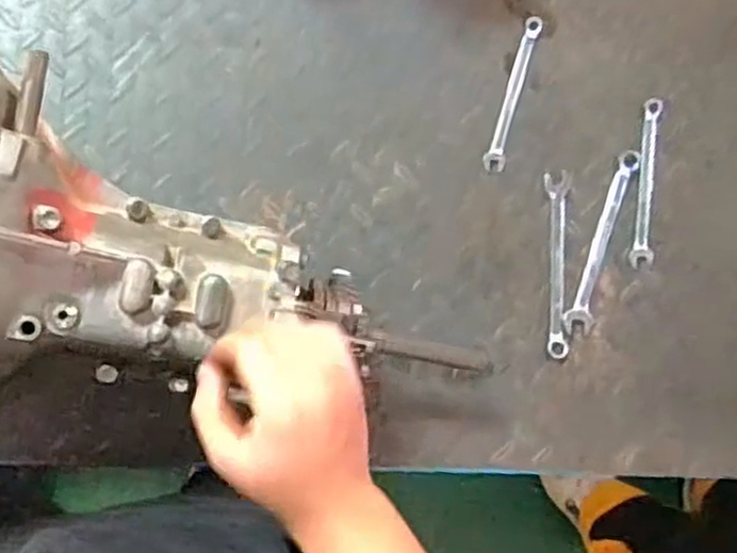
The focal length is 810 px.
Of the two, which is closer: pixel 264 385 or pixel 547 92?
pixel 264 385

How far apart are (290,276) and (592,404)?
0.379 metres

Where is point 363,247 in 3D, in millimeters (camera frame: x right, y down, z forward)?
(-5, -26, 745)

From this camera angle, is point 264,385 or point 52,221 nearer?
point 264,385

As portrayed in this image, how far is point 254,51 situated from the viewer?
729mm

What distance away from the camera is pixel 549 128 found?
0.800 m

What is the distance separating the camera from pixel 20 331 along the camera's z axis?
488 millimetres

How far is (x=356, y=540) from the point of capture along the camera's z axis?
44.6cm

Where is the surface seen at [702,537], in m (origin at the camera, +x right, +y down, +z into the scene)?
(0.447, 0.353, 1.123)

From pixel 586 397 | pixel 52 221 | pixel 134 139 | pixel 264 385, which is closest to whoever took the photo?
pixel 264 385

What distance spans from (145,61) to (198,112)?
0.216 feet

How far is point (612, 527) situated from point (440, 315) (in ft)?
2.811

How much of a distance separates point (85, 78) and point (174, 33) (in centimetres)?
8.8

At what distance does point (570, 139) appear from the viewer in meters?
0.806

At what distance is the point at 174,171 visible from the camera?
71.6 cm

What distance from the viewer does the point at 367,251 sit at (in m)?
0.746

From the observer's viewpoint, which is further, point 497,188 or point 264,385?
point 497,188

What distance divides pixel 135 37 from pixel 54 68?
77 mm

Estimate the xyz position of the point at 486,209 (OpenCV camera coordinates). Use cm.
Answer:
(10.8, -6.2, 77.7)

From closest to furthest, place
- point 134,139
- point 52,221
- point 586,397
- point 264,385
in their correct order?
point 264,385
point 52,221
point 134,139
point 586,397

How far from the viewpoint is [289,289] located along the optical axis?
549mm

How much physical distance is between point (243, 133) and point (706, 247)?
18.45 inches

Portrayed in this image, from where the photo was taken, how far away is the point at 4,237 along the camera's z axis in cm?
45.9
